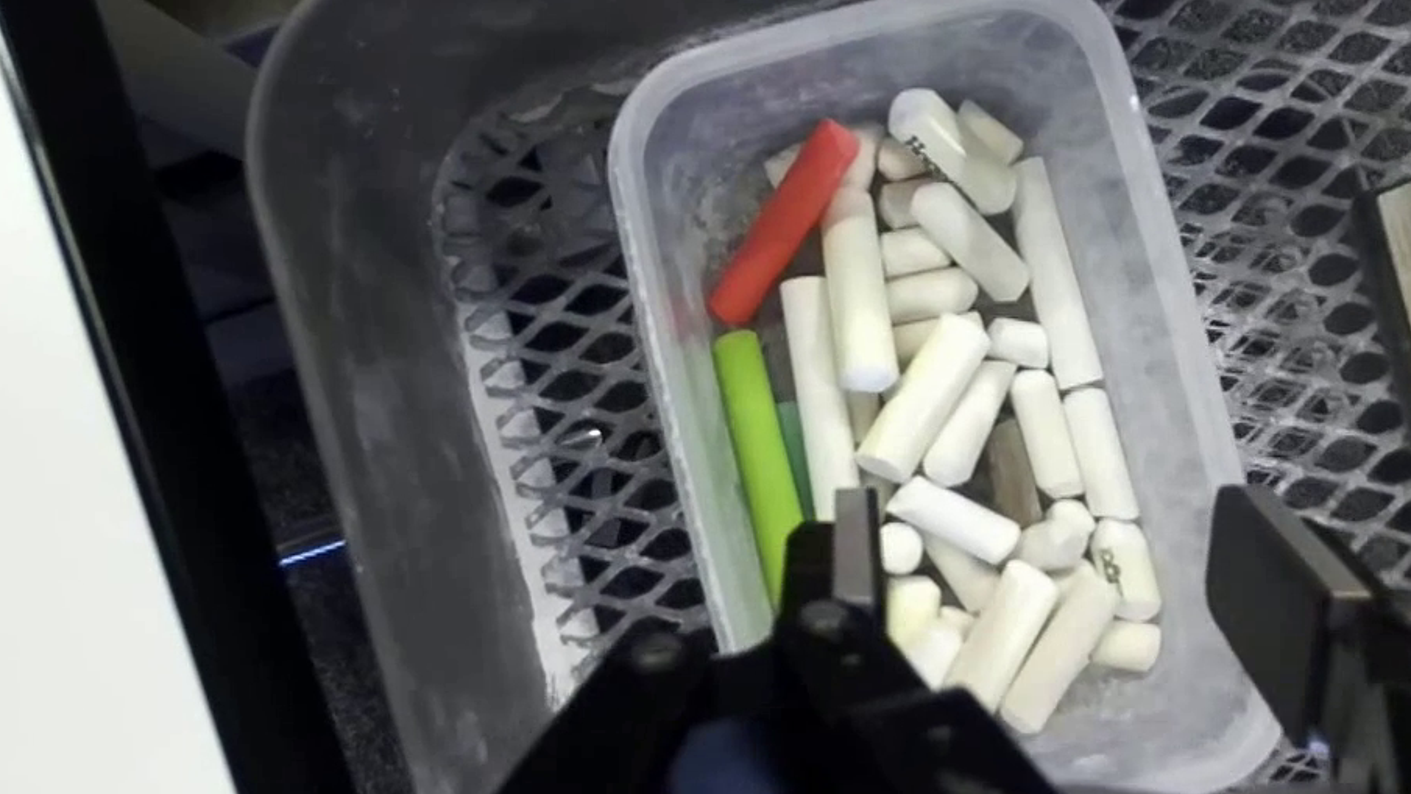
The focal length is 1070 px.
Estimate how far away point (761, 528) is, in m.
0.20
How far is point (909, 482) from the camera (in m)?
0.21
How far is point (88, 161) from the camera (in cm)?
15.1
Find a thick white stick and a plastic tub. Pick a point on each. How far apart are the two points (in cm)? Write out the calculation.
Thick white stick: pixel (1039, 223), depth ≈ 21.6 cm
Plastic tub: pixel (998, 36), depth ≈ 18.5 cm
Offset in the image plane ≈ 3.0 cm
Depth offset = 21.6 − 18.5 = 3.1 cm
Distance = √(offset in the image plane² + depth offset²) = √(3.0² + 3.1²) = 4.3 cm
